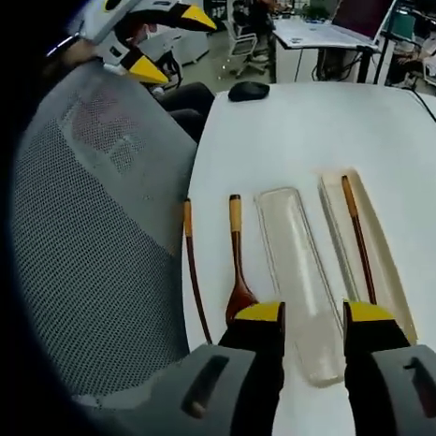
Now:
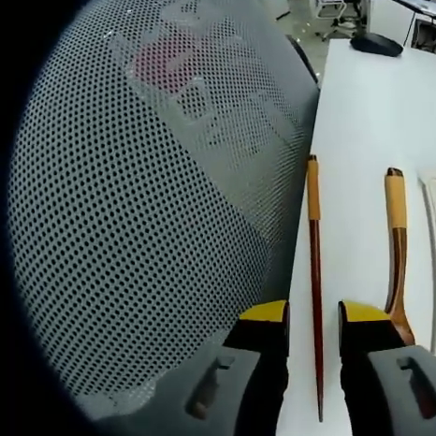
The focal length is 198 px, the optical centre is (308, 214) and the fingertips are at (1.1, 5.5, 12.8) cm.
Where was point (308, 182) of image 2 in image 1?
[185, 215]
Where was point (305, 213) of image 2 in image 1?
[184, 233]
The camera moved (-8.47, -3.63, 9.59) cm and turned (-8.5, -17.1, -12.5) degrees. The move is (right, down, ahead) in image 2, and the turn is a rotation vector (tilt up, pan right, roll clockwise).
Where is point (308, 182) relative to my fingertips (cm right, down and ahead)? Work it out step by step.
Same point in image 1: (185, 215)
Lens distortion: too large to triangulate
Depth ≈ 16.6 cm
Right of the camera = (x - centre x) × depth / focal length = (308 - 308) × 16.6 / 198 = 0.0 cm
Down from the camera = (y - centre y) × depth / focal length = (182 - 214) × 16.6 / 198 = -2.7 cm
Offset = (right, down, depth) - fingertips = (0.0, -2.7, 16.6) - (1.1, 5.5, 12.8) = (-1.1, -8.2, 3.8) cm
Would the fingertips close on that exact spot? no
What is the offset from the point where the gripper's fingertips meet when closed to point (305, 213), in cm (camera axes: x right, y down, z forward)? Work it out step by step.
Same point in image 1: (184, 233)
Lens distortion: too large to triangulate
Depth ≈ 15.8 cm
Right of the camera = (x - centre x) × depth / focal length = (305 - 308) × 15.8 / 198 = -0.2 cm
Down from the camera = (y - centre y) × depth / focal length = (213 - 214) × 15.8 / 198 = -0.1 cm
Offset = (right, down, depth) - fingertips = (-0.2, -0.1, 15.8) - (1.1, 5.5, 12.8) = (-1.3, -5.6, 3.0) cm
Would the fingertips close on that exact spot? no
